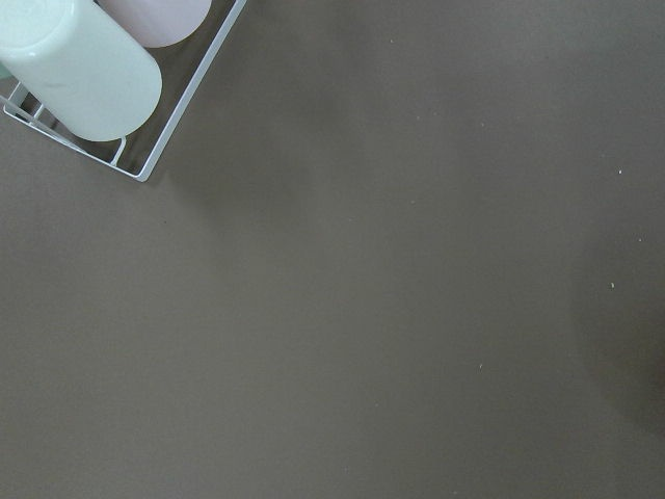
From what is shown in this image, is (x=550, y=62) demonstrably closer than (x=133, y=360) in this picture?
No

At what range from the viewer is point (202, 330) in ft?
1.267

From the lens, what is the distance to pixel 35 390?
37.8 centimetres

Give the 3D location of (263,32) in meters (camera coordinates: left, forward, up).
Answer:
(0.060, 0.418, 0.190)

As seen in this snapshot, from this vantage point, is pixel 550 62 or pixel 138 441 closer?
pixel 138 441

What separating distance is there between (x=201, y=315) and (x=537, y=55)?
0.363 metres

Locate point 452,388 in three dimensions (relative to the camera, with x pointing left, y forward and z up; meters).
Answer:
(-0.095, 0.385, -0.108)

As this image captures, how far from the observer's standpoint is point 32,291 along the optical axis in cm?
38.7

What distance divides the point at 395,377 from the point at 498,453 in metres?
0.099

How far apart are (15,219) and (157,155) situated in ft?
0.415

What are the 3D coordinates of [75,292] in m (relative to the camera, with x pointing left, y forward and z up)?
(0.207, 0.388, -0.032)

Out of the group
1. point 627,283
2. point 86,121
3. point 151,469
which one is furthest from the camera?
point 627,283

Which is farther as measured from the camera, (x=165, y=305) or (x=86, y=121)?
(x=165, y=305)

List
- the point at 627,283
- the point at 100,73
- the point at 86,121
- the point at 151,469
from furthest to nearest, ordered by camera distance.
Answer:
1. the point at 627,283
2. the point at 151,469
3. the point at 86,121
4. the point at 100,73

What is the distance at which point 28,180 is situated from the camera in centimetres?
39.8

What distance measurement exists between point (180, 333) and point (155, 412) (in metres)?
0.063

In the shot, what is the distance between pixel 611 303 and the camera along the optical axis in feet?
1.301

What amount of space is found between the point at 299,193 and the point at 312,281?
0.073 m

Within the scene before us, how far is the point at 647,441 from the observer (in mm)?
383

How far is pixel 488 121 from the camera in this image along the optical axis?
413 millimetres

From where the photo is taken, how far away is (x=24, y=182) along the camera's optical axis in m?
0.398

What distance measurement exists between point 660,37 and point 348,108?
0.939 ft

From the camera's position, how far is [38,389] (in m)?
0.378
